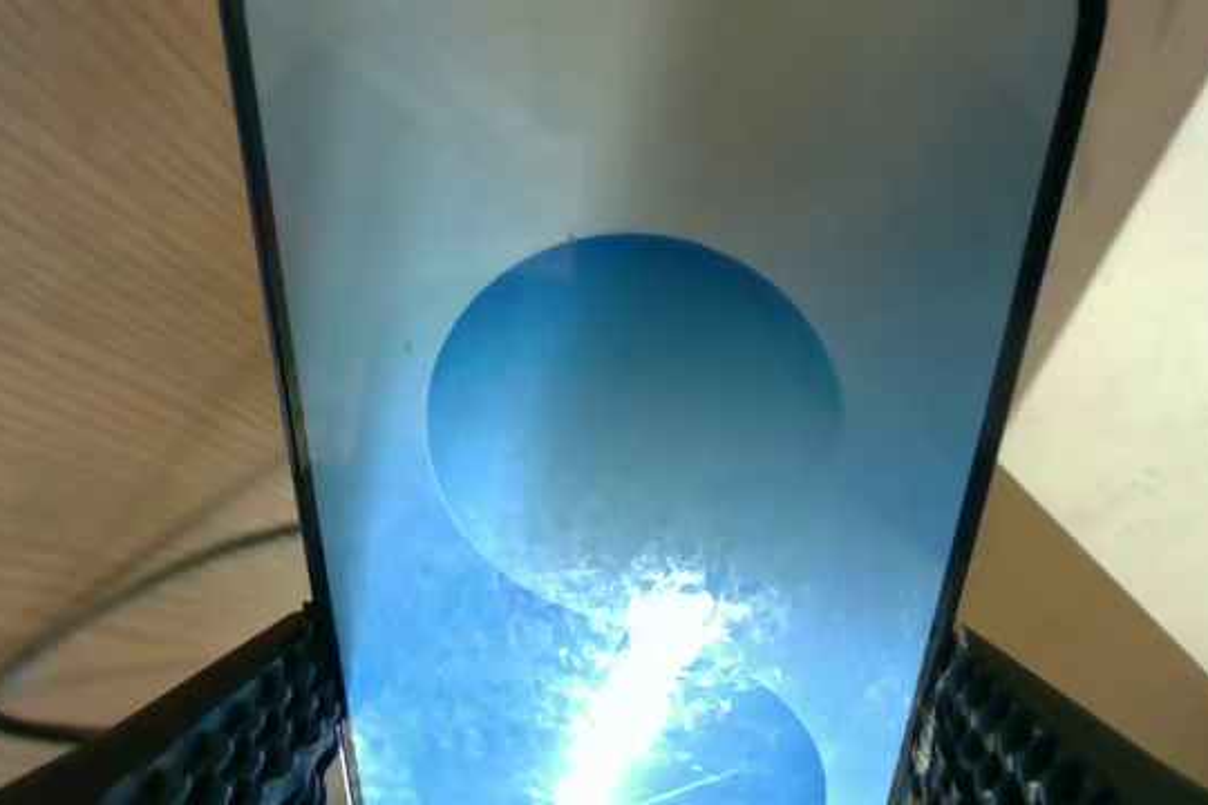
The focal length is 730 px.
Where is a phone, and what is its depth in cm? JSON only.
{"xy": [654, 224], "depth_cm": 7.2}
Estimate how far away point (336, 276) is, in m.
0.07
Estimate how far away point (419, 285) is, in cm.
7.5
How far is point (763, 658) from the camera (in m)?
0.09
